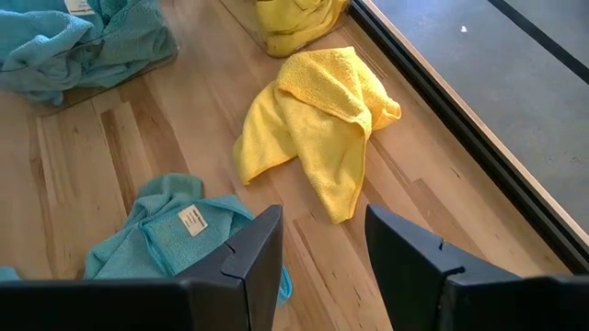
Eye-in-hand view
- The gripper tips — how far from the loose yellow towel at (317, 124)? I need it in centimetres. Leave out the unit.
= 27.2
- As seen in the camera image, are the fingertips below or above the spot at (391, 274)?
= above
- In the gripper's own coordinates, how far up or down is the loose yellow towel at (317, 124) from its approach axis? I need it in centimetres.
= 2.7 down
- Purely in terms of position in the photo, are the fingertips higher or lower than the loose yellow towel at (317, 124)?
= lower
